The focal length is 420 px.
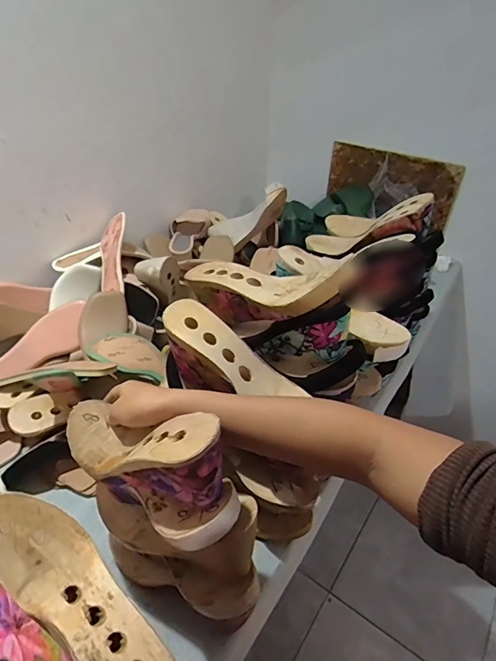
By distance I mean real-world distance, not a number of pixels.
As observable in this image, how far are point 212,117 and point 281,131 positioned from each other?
224mm

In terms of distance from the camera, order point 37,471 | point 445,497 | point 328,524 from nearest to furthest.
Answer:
point 445,497 < point 37,471 < point 328,524

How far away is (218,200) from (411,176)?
0.623 m

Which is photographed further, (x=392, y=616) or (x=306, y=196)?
(x=306, y=196)

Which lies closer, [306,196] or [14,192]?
[14,192]

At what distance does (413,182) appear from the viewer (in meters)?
1.171

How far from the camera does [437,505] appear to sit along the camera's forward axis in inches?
11.10

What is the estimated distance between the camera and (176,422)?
409 millimetres

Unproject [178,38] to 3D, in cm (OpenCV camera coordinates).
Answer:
(-19.2, -81.1, 117.6)

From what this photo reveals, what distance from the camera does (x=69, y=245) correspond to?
0.906 meters

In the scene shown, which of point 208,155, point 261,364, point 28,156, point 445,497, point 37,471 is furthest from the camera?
point 208,155

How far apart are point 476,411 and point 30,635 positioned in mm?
1482

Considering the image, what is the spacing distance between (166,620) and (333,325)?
419 mm

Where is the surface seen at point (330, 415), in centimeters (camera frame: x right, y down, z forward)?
(7.2, 7.4, 37.0)

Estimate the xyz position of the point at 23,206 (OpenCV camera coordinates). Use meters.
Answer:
(-0.424, -0.234, 0.801)

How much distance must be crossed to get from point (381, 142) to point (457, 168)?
0.207 m

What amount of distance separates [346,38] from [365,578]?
54.65 inches

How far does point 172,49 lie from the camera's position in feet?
3.904

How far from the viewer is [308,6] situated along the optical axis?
1000 mm

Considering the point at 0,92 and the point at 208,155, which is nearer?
the point at 0,92

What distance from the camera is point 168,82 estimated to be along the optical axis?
1241 millimetres

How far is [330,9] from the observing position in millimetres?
951

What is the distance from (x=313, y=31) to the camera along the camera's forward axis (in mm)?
1028
